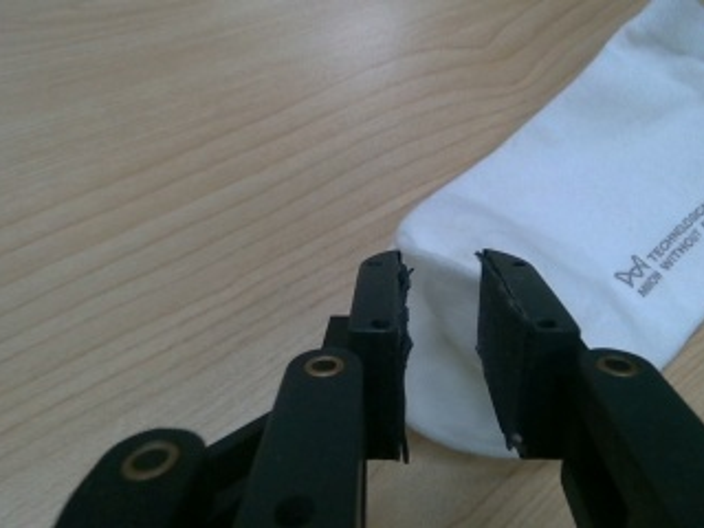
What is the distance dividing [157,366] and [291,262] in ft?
0.151

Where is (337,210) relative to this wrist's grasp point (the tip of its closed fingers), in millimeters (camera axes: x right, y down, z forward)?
(-24, -24, 44)

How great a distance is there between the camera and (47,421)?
12.4 cm

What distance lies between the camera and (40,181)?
0.532 feet

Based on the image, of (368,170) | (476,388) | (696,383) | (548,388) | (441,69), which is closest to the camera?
(548,388)

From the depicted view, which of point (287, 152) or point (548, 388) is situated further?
point (287, 152)

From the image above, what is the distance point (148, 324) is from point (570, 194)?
0.130m

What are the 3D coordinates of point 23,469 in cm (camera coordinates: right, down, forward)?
(-7.8, 4.9, 11.9)

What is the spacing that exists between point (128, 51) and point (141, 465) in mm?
185

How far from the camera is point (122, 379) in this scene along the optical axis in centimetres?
12.9

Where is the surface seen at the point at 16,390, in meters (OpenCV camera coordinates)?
(-0.086, 0.032, 0.128)

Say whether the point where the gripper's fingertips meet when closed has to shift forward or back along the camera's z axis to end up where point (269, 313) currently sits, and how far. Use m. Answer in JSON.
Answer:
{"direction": "forward", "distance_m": 0.026}

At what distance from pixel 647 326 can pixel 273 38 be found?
174 millimetres

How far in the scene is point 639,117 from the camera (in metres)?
0.158

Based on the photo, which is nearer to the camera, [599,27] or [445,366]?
[445,366]

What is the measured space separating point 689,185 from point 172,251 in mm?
165

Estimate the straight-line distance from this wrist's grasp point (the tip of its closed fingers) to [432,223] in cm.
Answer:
1.7

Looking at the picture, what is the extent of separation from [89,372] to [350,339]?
9.1 cm

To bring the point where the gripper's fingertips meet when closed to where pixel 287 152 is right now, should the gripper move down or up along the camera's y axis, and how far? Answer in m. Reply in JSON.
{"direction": "up", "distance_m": 0.045}

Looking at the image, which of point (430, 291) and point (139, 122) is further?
point (139, 122)

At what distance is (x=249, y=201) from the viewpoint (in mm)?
157

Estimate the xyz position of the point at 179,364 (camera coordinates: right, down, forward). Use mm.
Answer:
(-46, 27, 131)

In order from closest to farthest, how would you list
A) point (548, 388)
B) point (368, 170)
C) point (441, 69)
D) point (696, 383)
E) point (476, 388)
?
point (548, 388), point (476, 388), point (696, 383), point (368, 170), point (441, 69)

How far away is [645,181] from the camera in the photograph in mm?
146

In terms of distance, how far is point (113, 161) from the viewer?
0.166m

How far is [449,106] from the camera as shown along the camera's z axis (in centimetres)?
17.9

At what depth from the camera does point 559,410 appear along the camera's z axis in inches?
2.84
